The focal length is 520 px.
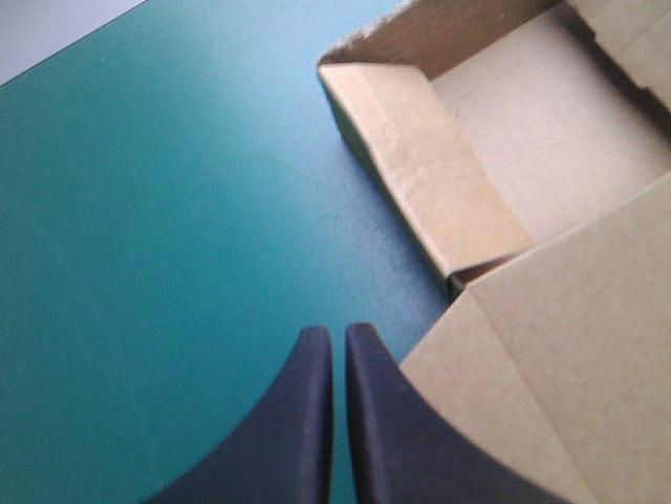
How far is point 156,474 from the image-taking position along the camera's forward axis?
1.292 ft

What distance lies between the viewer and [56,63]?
0.527 meters

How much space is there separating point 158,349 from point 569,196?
0.339 m

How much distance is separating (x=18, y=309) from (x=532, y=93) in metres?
0.467

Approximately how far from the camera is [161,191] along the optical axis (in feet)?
1.514

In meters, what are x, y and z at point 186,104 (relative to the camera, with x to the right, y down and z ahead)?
(-0.135, -0.113, 0.482)

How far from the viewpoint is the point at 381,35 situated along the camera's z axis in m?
0.338

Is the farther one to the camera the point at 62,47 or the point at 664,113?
the point at 62,47

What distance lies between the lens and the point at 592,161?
15.23 inches

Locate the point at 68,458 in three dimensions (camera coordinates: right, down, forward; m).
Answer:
(-0.206, 0.182, 0.411)

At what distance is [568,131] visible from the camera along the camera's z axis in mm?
396

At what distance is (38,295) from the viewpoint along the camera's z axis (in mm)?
456

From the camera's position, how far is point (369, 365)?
95mm

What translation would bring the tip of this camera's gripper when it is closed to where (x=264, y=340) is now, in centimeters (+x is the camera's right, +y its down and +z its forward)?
(-5.4, 5.8, 28.6)

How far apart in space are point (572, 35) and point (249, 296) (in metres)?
0.332

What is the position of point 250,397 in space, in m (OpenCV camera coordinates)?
(-0.062, 0.130, 0.396)

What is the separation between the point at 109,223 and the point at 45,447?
0.187 meters

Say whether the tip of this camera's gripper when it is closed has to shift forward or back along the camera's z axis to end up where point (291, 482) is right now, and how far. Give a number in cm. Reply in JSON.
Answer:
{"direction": "back", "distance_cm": 5.8}

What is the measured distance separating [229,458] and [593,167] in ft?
1.264

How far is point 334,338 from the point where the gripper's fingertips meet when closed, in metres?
0.280

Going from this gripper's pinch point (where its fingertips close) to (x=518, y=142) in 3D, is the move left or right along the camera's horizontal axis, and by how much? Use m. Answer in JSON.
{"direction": "right", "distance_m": 0.142}

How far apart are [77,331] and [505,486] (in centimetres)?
45.0

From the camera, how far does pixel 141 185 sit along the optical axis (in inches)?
18.40
